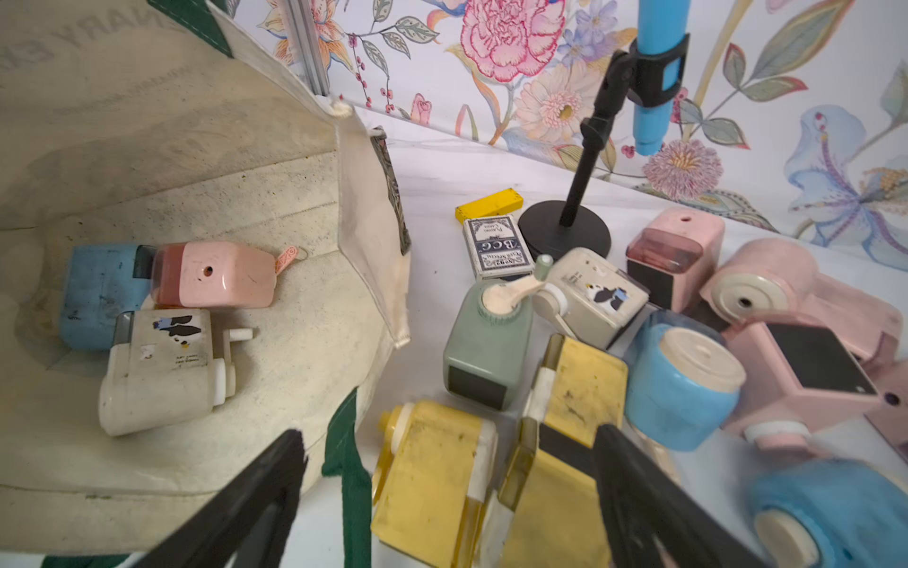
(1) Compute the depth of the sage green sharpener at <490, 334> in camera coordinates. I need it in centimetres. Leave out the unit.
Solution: 24.0
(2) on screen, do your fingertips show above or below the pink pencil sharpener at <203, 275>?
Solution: below
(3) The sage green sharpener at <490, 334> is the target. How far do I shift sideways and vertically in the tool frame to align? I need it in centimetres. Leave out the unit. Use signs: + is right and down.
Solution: [3.4, 5.8]
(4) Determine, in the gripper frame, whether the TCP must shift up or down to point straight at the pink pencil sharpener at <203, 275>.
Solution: down
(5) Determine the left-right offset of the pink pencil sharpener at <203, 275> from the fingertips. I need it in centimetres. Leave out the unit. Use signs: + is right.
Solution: -20.7
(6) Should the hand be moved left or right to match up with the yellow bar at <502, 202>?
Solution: right
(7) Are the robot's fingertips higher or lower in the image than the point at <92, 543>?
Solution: higher
